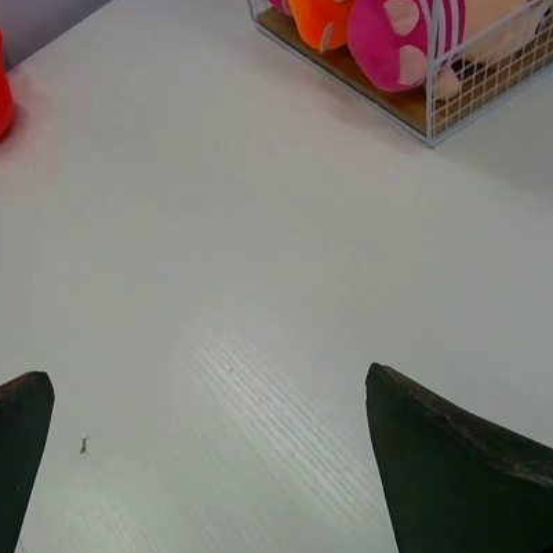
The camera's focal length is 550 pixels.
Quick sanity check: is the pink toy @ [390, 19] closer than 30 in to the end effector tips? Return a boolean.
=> true
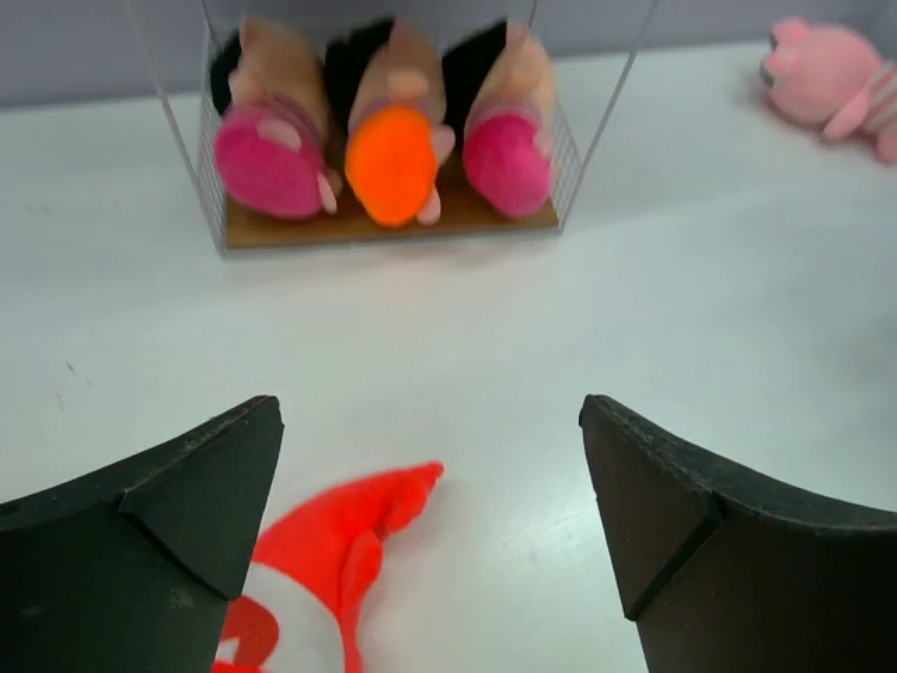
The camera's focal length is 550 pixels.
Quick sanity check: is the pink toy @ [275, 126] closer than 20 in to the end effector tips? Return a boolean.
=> true
